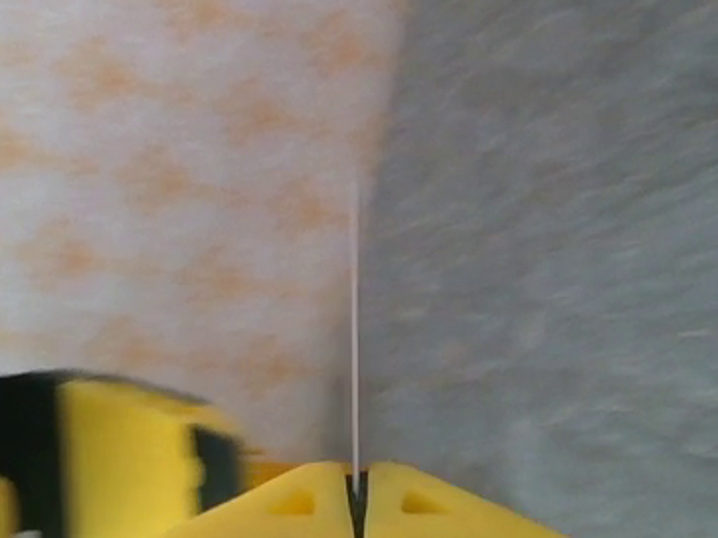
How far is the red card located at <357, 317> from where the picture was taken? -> 59.7 centimetres
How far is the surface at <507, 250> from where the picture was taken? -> 42.2 centimetres
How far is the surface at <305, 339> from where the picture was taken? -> 67.4 centimetres
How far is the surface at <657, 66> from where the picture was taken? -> 33.3 centimetres
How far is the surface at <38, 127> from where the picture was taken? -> 57.5 centimetres
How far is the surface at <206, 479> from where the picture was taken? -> 19.0 centimetres
